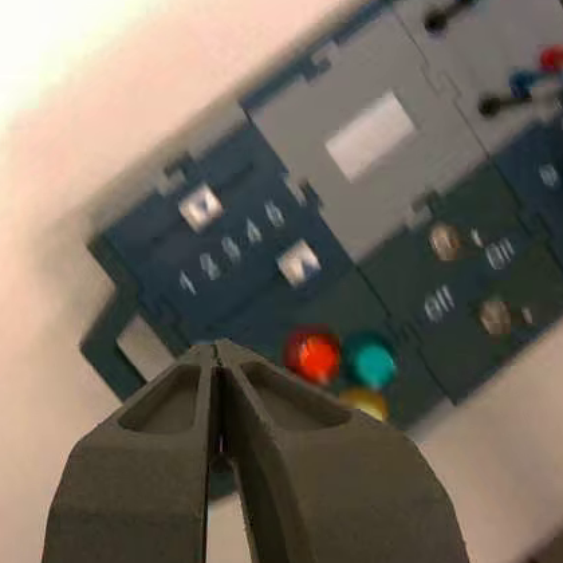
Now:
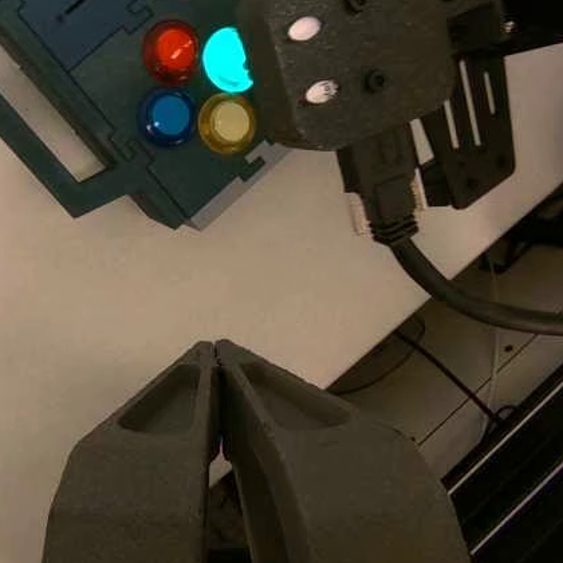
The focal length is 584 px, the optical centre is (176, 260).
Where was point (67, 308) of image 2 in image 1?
hidden
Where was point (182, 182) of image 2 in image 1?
hidden
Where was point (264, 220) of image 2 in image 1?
hidden
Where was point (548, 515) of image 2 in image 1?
out of view
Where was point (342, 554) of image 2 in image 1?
on the gripper
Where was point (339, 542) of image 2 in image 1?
on the gripper
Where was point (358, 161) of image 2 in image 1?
moved
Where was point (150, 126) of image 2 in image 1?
hidden
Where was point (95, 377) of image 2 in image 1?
out of view
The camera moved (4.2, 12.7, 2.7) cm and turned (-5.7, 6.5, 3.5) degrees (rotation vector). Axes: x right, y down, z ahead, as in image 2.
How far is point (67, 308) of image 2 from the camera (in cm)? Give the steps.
In image 1: hidden, so can't triangulate
Depth ~ 40.3 cm
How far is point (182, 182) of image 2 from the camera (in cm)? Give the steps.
In image 1: hidden, so can't triangulate
Depth ~ 31.8 cm
